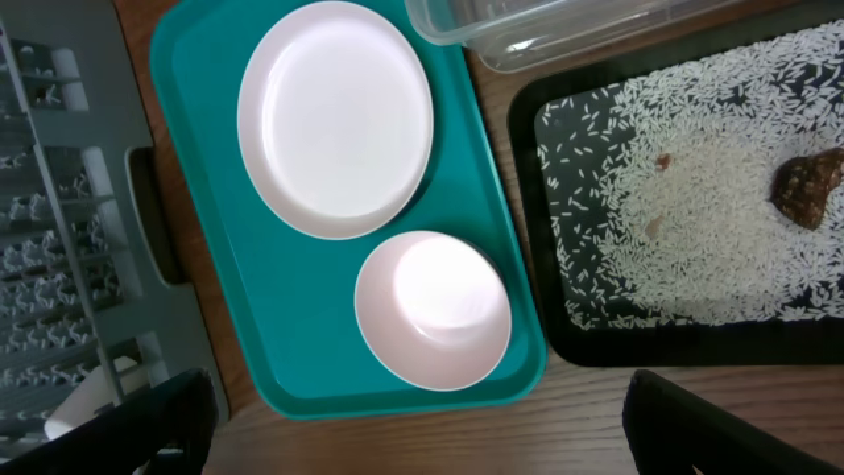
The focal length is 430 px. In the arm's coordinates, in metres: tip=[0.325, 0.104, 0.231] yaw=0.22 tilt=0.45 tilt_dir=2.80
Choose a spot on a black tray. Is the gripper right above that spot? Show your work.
Black tray: at (774, 342)
Spot straight below the gripper: (543, 227)
Error right in the picture: about 0.142 m
Error up in the picture: about -0.061 m
Picture right, in the arm's axes = (cos(yaw), sin(yaw)) = (cos(0.22), sin(0.22)) = (0.976, 0.218)
Picture up, in the arm's axes = (-sin(yaw), cos(yaw)) = (-0.218, 0.976)
Move = error right * picture right + error up * picture up = 0.142 * (0.976, 0.218) + (-0.061) * (-0.218, 0.976) = (0.152, -0.029) m
New position = tip + move = (0.325, 0.104) + (0.152, -0.029) = (0.477, 0.075) m
Distance to move = sqrt(0.152^2 + (-0.029)^2) = 0.155 m
Lined up (within 0.02 m)? 0.155 >= 0.02, so no
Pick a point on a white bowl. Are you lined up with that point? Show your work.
White bowl: at (431, 304)
Spot straight below the gripper: (543, 227)
Error right in the picture: about -0.087 m
Error up in the picture: about -0.072 m
Picture right, in the arm's axes = (cos(yaw), sin(yaw)) = (cos(0.22), sin(0.22)) = (0.976, 0.218)
Picture up, in the arm's axes = (-sin(yaw), cos(yaw)) = (-0.218, 0.976)
Move = error right * picture right + error up * picture up = -0.087 * (0.976, 0.218) + (-0.072) * (-0.218, 0.976) = (-0.069, -0.089) m
New position = tip + move = (0.325, 0.104) + (-0.069, -0.089) = (0.256, 0.015) m
Distance to move = sqrt((-0.069)^2 + (-0.089)^2) = 0.113 m
Lined up (within 0.02 m)? 0.113 >= 0.02, so no
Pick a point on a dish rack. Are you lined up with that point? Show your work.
Dish rack: at (95, 309)
Spot straight below the gripper: (543, 227)
Error right in the picture: about -0.382 m
Error up in the picture: about -0.090 m
Picture right, in the arm's axes = (cos(yaw), sin(yaw)) = (cos(0.22), sin(0.22)) = (0.976, 0.218)
Picture up, in the arm's axes = (-sin(yaw), cos(yaw)) = (-0.218, 0.976)
Move = error right * picture right + error up * picture up = -0.382 * (0.976, 0.218) + (-0.090) * (-0.218, 0.976) = (-0.353, -0.171) m
New position = tip + move = (0.325, 0.104) + (-0.353, -0.171) = (-0.028, -0.067) m
Distance to move = sqrt((-0.353)^2 + (-0.171)^2) = 0.392 m
Lined up (within 0.02 m)? 0.392 >= 0.02, so no
